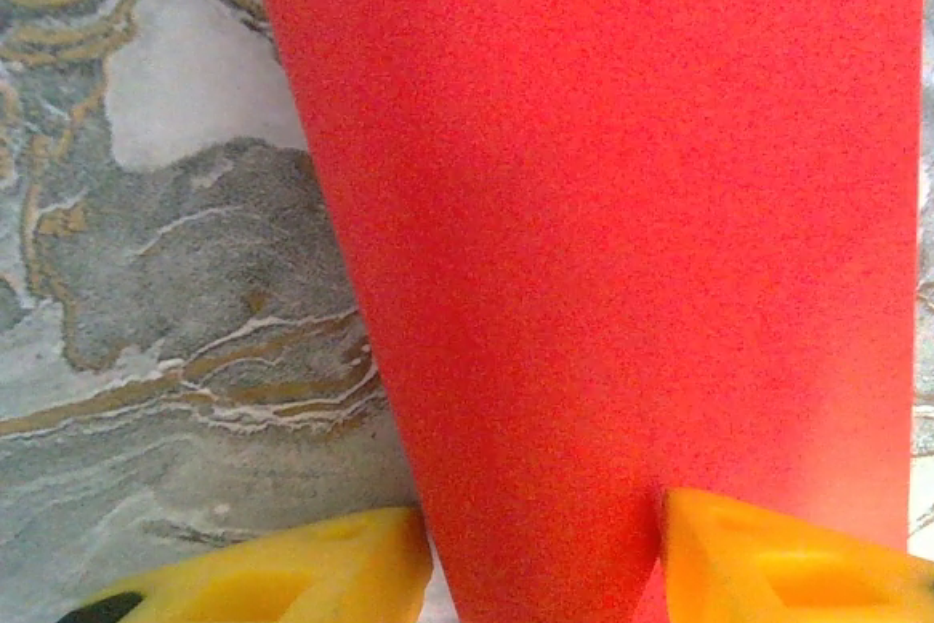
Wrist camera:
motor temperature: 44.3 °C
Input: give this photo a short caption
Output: gripper closing in on something red
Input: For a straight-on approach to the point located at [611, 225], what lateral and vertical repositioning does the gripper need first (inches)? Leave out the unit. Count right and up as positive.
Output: [+0.4, +1.7]
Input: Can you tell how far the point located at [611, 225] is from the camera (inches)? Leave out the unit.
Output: 3.2
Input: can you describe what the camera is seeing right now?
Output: a big, smooth red object that narrows toward the bottom fills much of the view, with two yellow gripper fingers at the bottom edge. behind it is a grey and white marbled surface with brownish veins.
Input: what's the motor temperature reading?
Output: 44.3 °C
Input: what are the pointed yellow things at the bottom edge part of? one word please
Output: gripper
